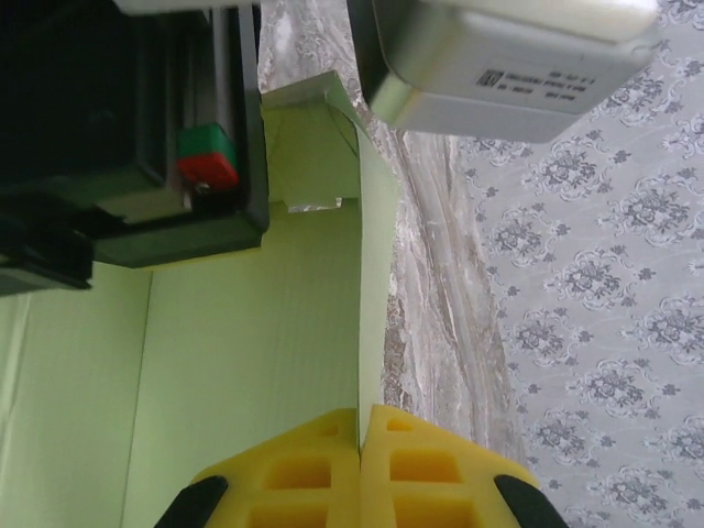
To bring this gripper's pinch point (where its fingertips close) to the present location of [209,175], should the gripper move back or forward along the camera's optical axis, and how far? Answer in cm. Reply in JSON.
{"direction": "back", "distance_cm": 4.0}

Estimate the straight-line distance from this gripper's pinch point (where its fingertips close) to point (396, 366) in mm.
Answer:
225

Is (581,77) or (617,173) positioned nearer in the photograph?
(581,77)

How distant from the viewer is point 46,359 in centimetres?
13.0

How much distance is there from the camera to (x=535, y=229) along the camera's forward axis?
467 mm

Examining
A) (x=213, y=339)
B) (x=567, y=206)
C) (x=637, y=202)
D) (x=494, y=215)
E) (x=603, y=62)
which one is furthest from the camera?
(x=494, y=215)

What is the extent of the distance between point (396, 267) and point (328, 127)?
24.0 centimetres

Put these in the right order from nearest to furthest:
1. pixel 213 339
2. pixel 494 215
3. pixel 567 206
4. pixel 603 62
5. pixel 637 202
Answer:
1. pixel 603 62
2. pixel 213 339
3. pixel 637 202
4. pixel 567 206
5. pixel 494 215

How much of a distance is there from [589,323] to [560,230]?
103 millimetres

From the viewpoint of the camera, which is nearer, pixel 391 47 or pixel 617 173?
pixel 391 47

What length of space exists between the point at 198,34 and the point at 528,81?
0.154ft

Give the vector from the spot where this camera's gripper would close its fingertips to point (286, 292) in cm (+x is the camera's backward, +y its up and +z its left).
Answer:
(-4.4, 2.7, 2.2)

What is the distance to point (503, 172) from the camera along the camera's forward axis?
0.48 meters

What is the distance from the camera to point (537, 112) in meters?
0.07

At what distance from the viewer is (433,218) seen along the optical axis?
40.0cm

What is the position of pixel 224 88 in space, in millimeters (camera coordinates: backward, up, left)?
(-56, 23, 17)

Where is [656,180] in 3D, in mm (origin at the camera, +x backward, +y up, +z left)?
(-399, 78, -284)

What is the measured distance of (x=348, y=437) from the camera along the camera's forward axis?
0.08 meters

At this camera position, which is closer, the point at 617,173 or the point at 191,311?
the point at 191,311

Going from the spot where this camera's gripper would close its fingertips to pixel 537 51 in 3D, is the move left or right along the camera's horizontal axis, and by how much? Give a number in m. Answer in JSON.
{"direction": "right", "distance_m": 0.024}

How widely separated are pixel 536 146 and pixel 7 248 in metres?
0.48

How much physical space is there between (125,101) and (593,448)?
555 millimetres

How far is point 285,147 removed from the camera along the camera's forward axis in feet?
0.36

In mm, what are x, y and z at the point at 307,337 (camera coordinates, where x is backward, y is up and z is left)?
(-134, -23, 14)

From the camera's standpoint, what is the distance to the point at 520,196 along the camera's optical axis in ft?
1.55

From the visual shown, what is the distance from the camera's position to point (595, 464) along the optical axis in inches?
18.42

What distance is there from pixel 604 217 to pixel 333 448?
0.44 metres
